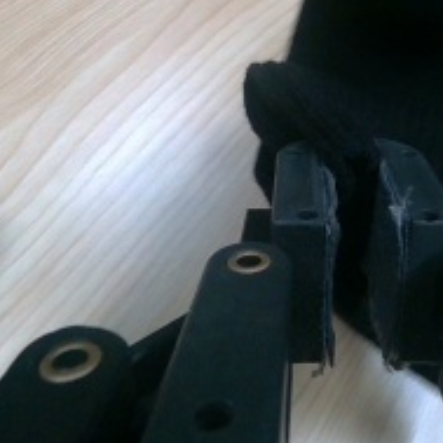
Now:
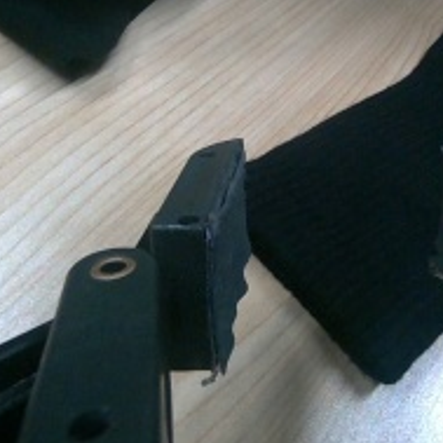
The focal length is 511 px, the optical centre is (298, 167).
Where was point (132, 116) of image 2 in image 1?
out of view
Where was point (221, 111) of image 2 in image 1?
out of view
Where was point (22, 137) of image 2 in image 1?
out of view
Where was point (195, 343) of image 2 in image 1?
on the gripper
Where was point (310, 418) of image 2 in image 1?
out of view
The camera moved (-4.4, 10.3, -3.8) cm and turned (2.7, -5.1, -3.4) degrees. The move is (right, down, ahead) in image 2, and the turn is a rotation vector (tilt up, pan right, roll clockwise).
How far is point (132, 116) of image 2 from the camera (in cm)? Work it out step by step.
Same point in image 1: out of view, so can't triangulate
Depth by eye: about 16.3 cm
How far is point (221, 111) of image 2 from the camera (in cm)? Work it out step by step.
Same point in image 1: out of view, so can't triangulate
Depth by eye: about 17.1 cm
